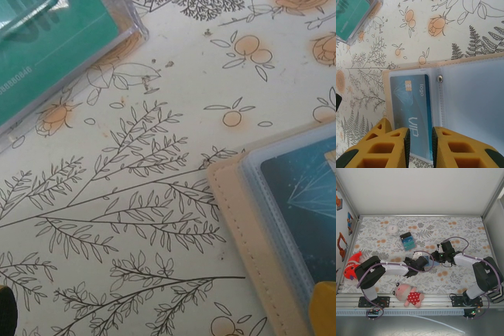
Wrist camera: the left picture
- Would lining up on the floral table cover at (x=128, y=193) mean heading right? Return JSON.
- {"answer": false}
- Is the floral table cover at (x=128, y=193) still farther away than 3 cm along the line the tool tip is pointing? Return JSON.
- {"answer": true}
